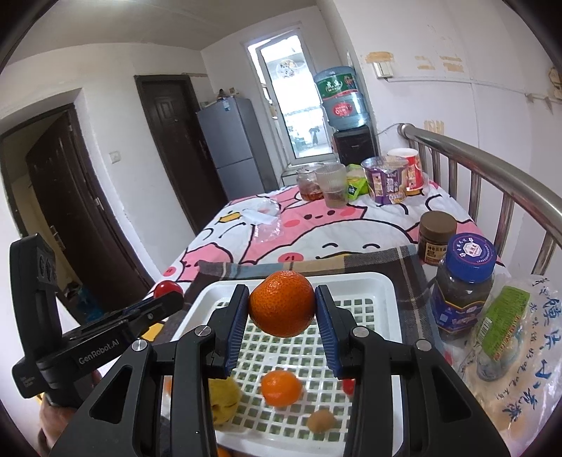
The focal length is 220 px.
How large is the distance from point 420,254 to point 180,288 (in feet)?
1.21

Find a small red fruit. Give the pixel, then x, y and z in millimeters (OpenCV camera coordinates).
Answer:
[348,387], at (70, 153, 169)

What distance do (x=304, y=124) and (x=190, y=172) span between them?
1.69 metres

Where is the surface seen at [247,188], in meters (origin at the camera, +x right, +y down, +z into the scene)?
(-0.369, -0.537, 2.475)

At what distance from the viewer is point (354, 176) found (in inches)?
23.21

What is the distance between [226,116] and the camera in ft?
6.73

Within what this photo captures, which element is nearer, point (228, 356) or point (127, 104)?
point (228, 356)

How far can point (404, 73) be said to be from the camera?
2.332 feet

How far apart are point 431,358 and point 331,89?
1.28 metres

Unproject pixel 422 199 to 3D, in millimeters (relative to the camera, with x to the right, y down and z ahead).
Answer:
(384, -94, 483)

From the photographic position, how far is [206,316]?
0.34 m

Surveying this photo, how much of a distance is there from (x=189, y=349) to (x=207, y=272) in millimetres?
438

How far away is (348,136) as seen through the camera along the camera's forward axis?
108.4cm

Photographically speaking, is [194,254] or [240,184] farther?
[240,184]

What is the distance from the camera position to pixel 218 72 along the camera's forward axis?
2.27 metres

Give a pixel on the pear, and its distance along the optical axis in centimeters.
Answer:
[223, 396], 16.9 centimeters

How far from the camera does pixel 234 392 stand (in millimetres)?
180

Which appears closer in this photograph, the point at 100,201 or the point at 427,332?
the point at 427,332

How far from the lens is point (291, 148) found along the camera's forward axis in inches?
115.15

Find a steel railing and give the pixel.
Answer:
(492, 165)

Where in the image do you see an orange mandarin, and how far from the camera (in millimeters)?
(282,303), 105 millimeters

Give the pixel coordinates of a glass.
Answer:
(332, 185)

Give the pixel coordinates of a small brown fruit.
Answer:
(321, 420)
